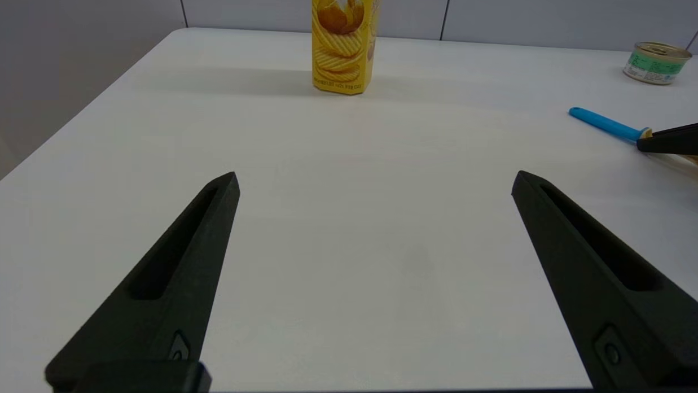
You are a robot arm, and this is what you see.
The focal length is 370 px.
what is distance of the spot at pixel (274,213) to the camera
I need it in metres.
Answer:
Around 0.267 metres.
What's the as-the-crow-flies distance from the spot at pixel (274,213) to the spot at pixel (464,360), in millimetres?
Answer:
Around 157 millimetres.
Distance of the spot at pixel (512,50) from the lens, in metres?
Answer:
Around 0.589 metres.
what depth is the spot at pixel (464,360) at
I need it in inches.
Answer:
Around 7.4 inches.
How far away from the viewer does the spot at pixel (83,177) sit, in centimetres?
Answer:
Around 29.2 centimetres.
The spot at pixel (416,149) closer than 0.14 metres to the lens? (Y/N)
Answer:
N.
